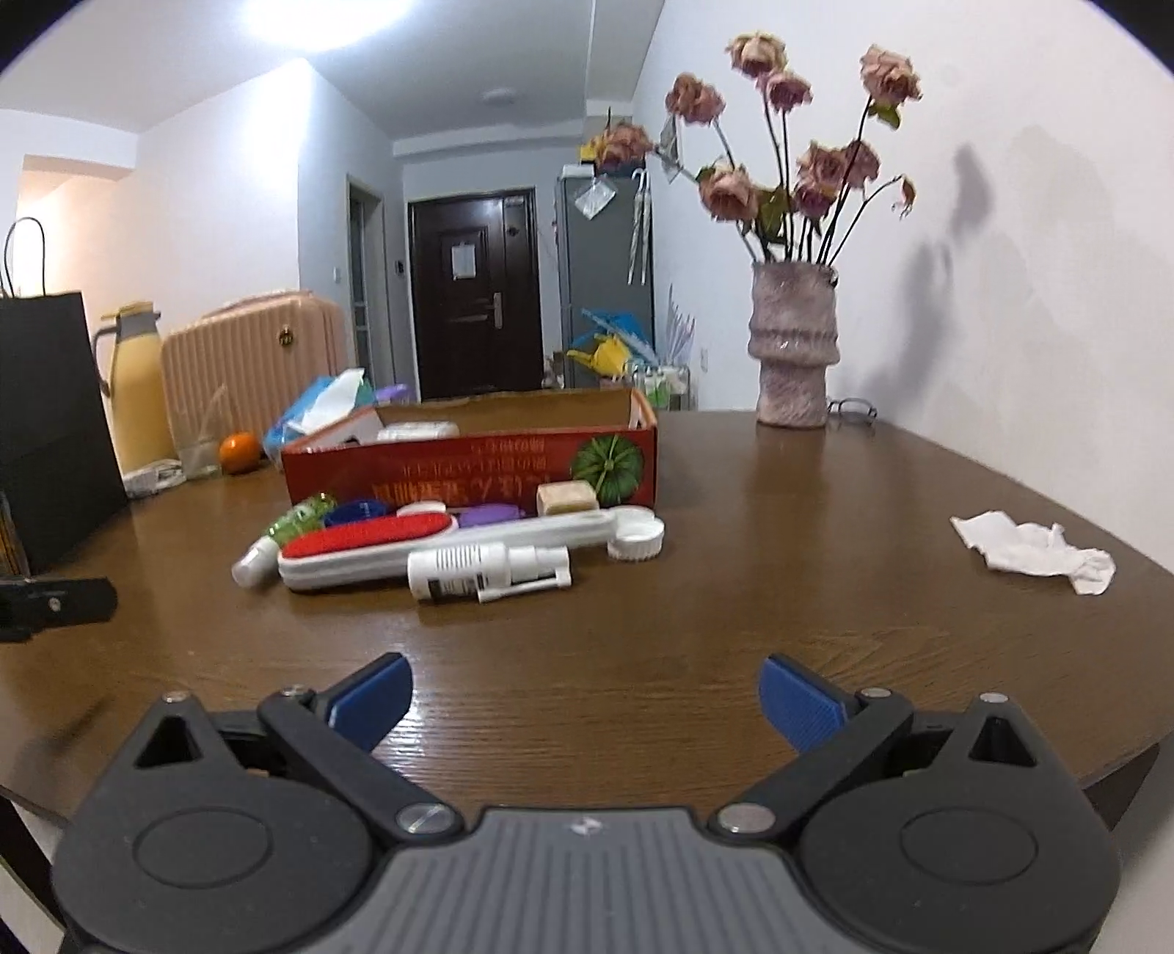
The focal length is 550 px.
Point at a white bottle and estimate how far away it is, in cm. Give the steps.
Location: (486, 571)
Edge pixels: (408, 575), (569, 569)
Span in pixels = √((569 − 408)² + (575 − 569)²) = 161 px
Real span ≈ 9.7 cm
Distance from the camera = focal length × real span / span in pixels = 550 × 9.7 / 161 = 33.1 cm
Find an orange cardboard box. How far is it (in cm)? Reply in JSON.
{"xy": [515, 445], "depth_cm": 42.7}
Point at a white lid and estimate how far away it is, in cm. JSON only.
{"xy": [254, 568], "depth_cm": 33.6}
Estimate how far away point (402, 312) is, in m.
4.416
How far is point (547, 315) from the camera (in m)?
4.723
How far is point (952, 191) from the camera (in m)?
0.508
